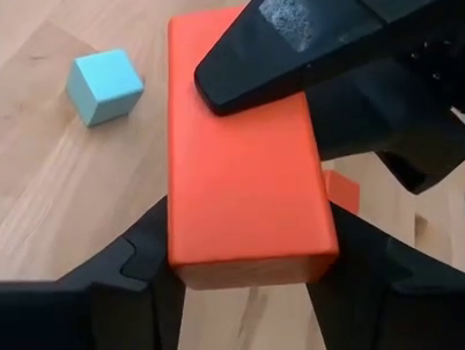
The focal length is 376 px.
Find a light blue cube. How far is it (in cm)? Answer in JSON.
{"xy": [104, 86], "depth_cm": 20.2}
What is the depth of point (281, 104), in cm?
8.1
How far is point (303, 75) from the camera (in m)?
0.079
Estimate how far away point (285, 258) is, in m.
0.068
